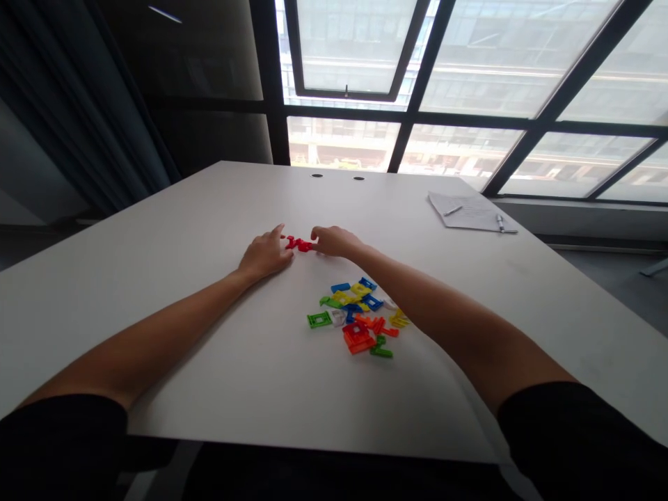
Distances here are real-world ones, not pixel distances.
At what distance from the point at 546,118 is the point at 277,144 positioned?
5.570ft

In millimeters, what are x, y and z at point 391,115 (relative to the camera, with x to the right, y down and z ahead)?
(344, -1070, 1304)

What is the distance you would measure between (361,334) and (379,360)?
50 millimetres

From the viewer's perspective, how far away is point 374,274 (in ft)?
1.187

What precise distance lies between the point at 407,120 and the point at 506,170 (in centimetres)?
93.2

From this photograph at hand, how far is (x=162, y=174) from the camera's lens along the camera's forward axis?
1547 mm

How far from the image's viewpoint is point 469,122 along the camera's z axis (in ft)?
4.505

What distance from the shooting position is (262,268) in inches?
15.74

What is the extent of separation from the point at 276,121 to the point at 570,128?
1.886 metres

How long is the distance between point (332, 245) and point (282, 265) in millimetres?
116

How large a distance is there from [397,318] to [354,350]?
0.341ft

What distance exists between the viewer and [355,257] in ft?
1.291

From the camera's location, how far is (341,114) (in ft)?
4.261

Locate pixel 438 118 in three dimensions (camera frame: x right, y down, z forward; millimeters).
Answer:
(631, -1069, 1327)

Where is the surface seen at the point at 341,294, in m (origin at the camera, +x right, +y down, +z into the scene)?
(0.013, 0.109, 0.404)

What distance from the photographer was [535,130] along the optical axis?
138.8 centimetres

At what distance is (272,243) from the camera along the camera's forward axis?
0.448 metres

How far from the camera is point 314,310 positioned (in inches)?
14.92
